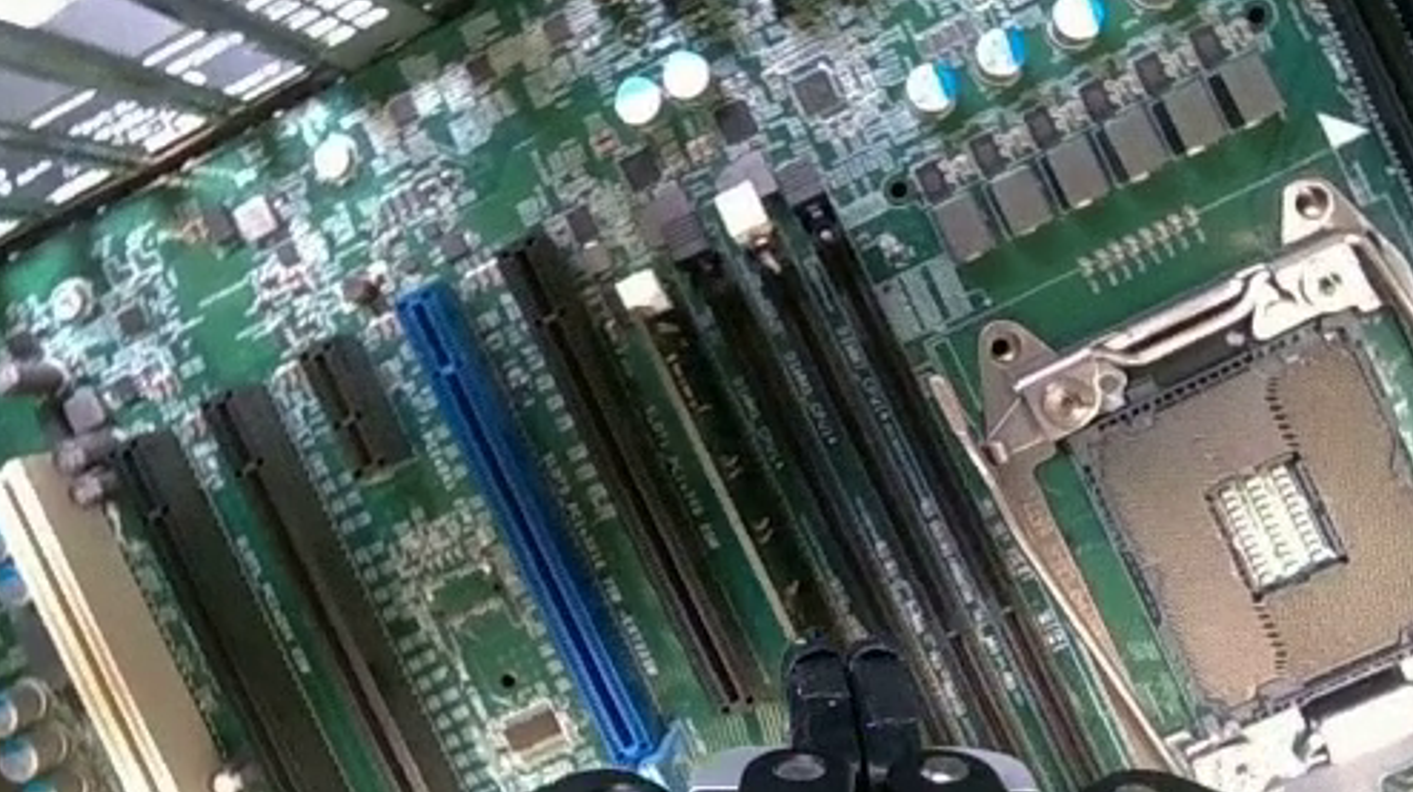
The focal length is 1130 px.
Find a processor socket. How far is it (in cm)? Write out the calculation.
Location: (1279, 521)
Edge pixels: (1170, 305), (1412, 756)
Apparent span = sqrt((1412 - 1170)^2 + (756 - 305)^2) = 512 px
Real span ≈ 8.4 cm
Depth = focal length * real span / apparent span = 1130 * 8.4 / 512 = 18.5 cm
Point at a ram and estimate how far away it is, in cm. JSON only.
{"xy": [736, 498], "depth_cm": 19.8}
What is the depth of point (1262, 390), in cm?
18.9
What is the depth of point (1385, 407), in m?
0.187
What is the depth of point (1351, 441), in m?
0.188
